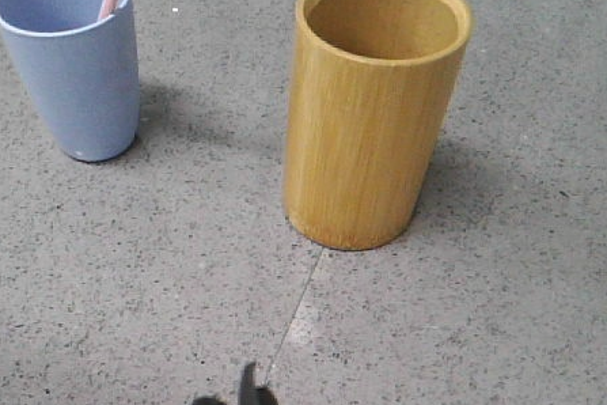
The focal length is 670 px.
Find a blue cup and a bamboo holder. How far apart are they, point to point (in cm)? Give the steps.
Blue cup: at (74, 60), depth ≈ 36.9 cm
Bamboo holder: at (382, 33), depth ≈ 35.7 cm
Gap across the image ≈ 16.7 cm
Depth gap = 36.9 − 35.7 = 1.2 cm
Distance = √(gap across the image² + depth gap²) = √(16.7² + 1.2²) = 16.7 cm
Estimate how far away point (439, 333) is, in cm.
36.1
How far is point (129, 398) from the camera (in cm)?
34.4
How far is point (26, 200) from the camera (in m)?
0.43
